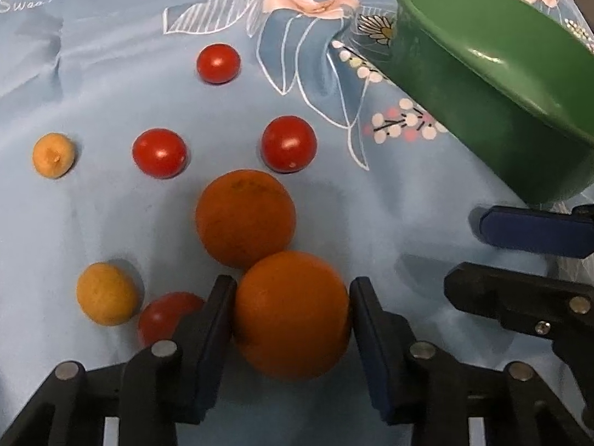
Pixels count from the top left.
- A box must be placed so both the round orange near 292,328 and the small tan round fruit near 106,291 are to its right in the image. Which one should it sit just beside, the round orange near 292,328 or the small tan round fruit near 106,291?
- The small tan round fruit
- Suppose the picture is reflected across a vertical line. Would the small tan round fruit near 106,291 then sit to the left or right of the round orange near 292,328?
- Right
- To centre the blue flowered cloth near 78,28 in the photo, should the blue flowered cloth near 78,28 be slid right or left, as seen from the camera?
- Right
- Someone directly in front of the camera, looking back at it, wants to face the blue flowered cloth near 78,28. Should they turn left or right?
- Right
